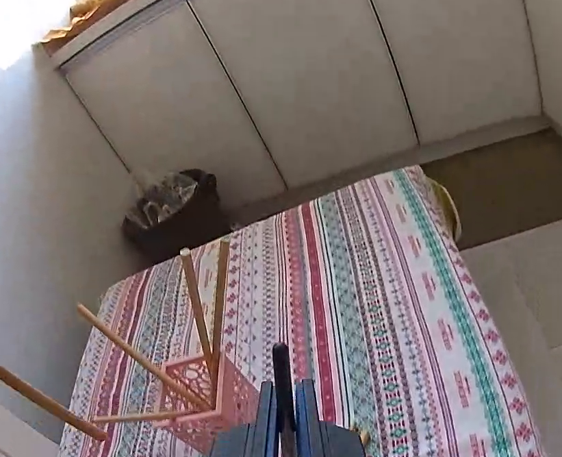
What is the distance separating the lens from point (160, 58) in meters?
0.991

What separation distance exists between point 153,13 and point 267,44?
0.971 ft

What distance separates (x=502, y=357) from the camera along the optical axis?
0.361 m

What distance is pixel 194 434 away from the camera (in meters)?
0.364

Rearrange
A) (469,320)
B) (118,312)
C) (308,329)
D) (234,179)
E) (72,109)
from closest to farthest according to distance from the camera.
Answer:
(469,320), (308,329), (118,312), (72,109), (234,179)

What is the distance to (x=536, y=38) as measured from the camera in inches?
34.91

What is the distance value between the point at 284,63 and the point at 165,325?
70.7 centimetres

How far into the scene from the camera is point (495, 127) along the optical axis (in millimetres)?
1091

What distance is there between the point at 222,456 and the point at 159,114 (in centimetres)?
111.0

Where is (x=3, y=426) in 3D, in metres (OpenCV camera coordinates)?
(-0.379, 0.248, 0.430)

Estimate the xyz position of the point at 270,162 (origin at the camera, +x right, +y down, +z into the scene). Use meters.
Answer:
(-0.031, -0.185, 1.176)

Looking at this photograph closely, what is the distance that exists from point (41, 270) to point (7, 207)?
0.486 feet

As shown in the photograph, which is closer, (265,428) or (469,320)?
(265,428)

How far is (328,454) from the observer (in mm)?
83

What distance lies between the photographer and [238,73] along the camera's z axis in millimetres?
1020

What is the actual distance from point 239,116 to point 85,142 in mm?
415

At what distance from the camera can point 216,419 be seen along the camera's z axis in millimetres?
342

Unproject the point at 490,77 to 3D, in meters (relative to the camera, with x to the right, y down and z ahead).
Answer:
(0.555, -0.427, 0.992)

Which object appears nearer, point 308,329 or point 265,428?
point 265,428

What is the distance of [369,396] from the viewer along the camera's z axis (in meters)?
0.393

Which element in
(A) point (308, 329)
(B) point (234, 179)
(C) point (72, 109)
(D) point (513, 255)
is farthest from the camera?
(B) point (234, 179)

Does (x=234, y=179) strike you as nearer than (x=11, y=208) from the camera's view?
No

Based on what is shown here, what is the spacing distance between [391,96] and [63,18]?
0.998 meters
